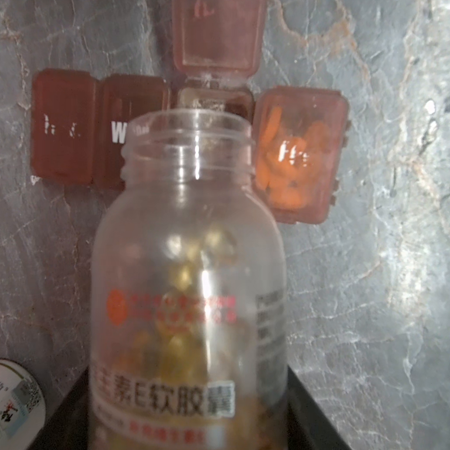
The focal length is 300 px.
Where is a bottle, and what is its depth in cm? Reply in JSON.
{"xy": [225, 427], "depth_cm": 5.5}
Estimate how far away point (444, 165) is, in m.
0.105
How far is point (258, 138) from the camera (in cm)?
9.7
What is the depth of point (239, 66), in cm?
9.5
